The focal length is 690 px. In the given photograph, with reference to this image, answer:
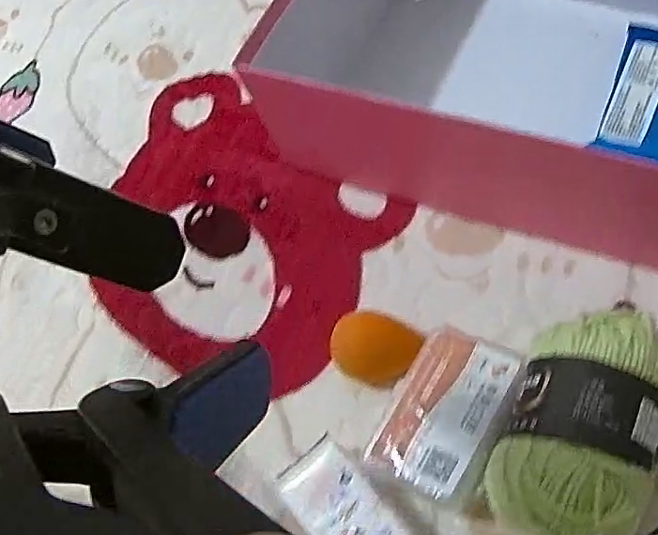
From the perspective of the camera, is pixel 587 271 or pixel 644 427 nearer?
pixel 644 427

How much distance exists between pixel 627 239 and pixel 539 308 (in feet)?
0.210

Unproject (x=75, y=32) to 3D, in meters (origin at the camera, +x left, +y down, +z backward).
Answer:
(0.259, -0.220, -0.632)

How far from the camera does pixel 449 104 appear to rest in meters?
0.462

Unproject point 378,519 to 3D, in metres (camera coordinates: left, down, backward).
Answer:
(-0.021, 0.126, -0.334)

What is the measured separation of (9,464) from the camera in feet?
0.239

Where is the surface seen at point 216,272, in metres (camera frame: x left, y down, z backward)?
(0.074, 0.004, -0.455)

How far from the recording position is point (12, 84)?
24.51 inches

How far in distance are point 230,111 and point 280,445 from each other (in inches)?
10.12

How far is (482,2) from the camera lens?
19.52 inches

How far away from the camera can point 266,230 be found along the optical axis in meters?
0.458

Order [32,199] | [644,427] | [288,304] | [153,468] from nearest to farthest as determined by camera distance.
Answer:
[153,468]
[32,199]
[644,427]
[288,304]

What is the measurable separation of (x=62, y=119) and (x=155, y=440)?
1.835ft

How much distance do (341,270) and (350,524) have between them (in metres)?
0.159

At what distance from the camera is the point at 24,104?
0.602 meters

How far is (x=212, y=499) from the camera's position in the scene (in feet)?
0.226

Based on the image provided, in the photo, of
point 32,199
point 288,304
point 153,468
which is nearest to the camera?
point 153,468

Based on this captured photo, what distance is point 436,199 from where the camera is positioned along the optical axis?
41.8 cm

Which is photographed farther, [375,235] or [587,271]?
[375,235]

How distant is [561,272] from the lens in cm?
38.9

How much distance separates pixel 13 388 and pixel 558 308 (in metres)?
0.364

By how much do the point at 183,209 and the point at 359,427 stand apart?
0.661 ft

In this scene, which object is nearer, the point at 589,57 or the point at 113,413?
the point at 113,413
